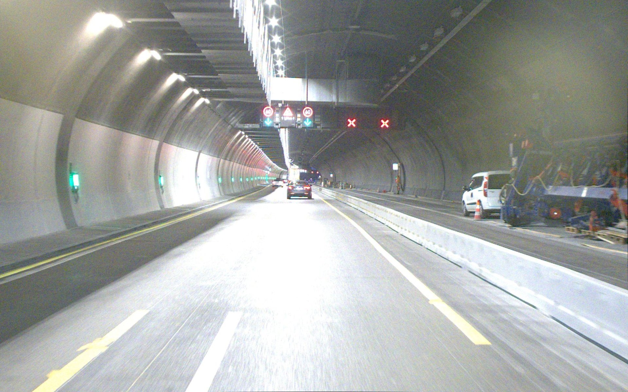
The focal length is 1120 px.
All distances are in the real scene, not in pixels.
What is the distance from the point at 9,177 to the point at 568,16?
1737cm

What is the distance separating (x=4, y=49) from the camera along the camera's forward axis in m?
21.1

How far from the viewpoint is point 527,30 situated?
3756 centimetres

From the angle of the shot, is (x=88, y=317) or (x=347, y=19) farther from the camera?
(x=347, y=19)

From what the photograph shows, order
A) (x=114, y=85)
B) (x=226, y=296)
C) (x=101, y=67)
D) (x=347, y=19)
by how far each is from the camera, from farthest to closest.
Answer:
(x=347, y=19) > (x=114, y=85) > (x=101, y=67) > (x=226, y=296)

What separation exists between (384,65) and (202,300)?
4460 centimetres

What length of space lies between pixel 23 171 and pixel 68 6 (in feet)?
13.3

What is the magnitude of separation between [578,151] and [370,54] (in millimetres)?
26063

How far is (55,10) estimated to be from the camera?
72.9 ft

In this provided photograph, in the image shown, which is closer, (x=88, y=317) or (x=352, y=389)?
(x=352, y=389)

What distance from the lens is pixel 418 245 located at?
25550 millimetres

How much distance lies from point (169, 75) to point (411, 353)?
30414 mm

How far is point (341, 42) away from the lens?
180ft

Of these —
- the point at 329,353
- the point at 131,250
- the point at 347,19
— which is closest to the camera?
the point at 329,353

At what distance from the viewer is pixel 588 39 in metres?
33.3

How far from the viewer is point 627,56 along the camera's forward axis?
104 feet

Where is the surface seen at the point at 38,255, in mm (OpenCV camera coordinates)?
(-4969, 1146, 20339)

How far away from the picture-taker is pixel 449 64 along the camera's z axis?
52944 mm

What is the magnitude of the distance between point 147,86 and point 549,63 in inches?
554

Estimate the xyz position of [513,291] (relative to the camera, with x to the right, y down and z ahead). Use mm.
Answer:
(2732, 1344, 15169)

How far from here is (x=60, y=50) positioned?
81.3 feet

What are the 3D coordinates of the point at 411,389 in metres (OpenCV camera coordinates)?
(0.72, 1.43, 8.12)

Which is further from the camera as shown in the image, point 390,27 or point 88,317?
point 390,27
